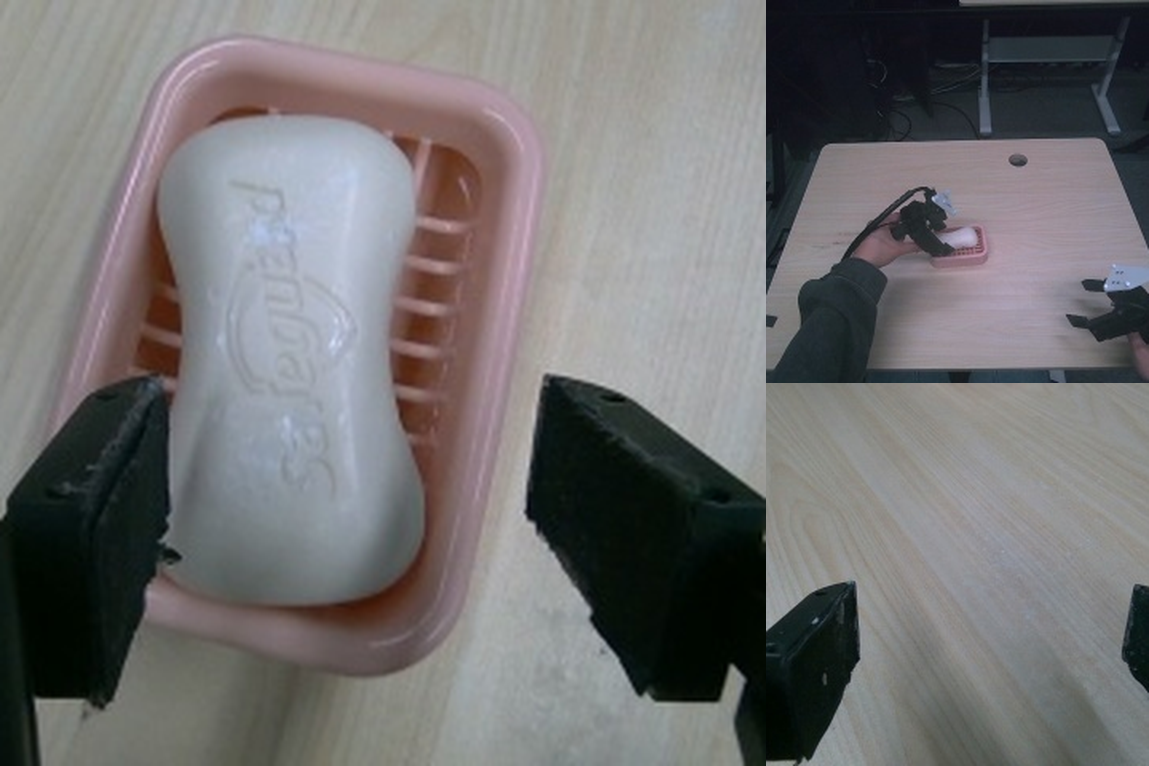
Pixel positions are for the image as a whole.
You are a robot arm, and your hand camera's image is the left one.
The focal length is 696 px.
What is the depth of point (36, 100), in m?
0.180
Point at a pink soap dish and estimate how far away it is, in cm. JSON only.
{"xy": [499, 241], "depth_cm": 13.9}
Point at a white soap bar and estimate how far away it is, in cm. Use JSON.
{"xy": [295, 362], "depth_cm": 11.9}
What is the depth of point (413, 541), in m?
0.123
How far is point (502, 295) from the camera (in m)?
0.136
